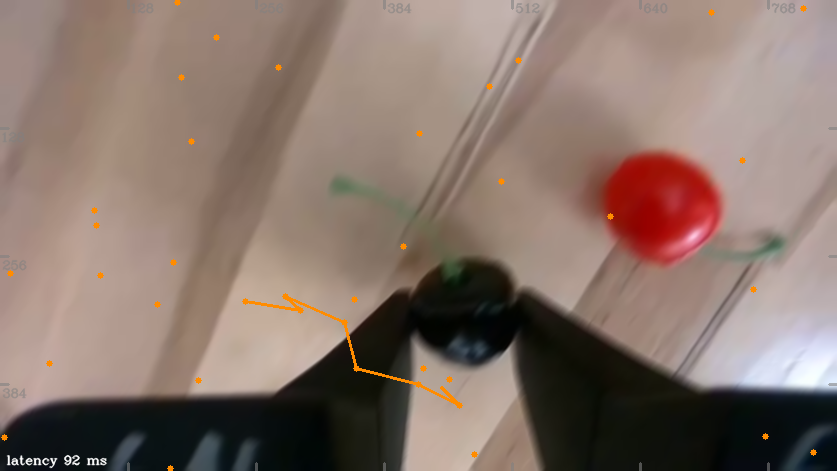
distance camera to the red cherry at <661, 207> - 0.09 m
